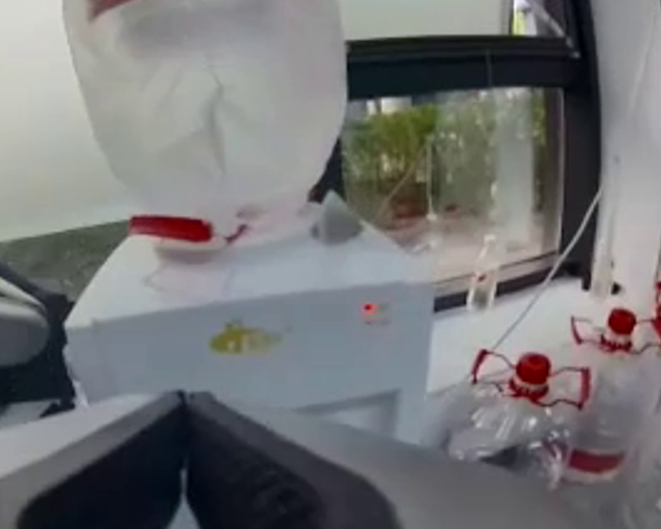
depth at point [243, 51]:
235 mm
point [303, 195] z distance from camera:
334 mm
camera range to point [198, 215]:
294 mm
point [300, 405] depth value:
314 mm
